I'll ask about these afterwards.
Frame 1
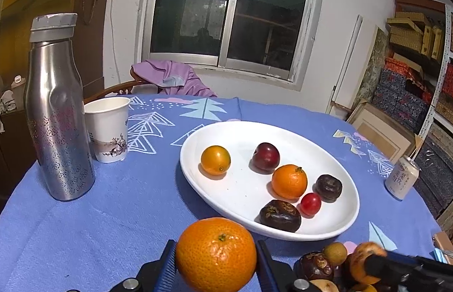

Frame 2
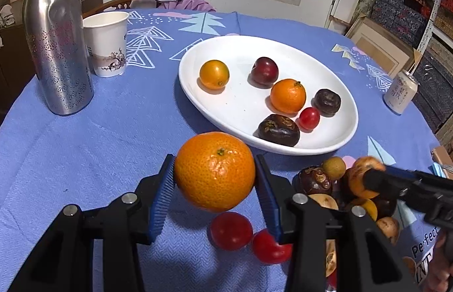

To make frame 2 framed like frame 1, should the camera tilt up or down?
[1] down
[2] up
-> [2]
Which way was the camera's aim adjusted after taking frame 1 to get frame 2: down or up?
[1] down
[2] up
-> [1]
